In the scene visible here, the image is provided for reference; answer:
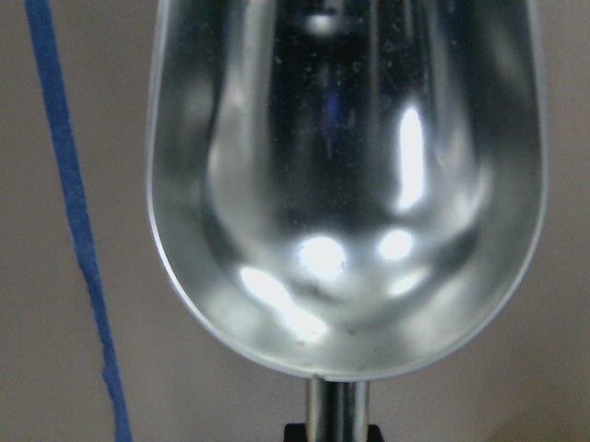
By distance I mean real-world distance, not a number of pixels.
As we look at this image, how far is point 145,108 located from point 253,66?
0.201ft

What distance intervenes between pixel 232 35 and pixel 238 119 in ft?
0.09

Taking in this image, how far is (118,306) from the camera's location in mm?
212

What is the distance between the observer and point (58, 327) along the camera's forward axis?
8.42 inches

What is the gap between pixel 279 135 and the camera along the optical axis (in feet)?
0.48

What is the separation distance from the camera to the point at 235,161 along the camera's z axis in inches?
5.83

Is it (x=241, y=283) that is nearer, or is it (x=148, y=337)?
(x=241, y=283)

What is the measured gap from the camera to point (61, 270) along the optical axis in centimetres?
20.4

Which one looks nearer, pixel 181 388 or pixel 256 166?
pixel 256 166

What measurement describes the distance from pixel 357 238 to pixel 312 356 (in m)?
0.04

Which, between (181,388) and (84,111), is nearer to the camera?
(84,111)

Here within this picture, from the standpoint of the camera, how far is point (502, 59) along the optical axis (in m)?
0.15

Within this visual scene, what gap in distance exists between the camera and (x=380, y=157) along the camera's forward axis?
0.14 metres

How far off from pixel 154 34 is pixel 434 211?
0.426 ft

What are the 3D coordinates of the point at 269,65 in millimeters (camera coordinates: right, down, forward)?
(-9, -53, 147)

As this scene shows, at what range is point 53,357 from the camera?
0.719 ft

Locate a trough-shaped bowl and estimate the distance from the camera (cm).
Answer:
(347, 183), 14.4 cm

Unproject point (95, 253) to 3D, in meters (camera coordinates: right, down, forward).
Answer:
(-0.095, 0.016, 0.203)
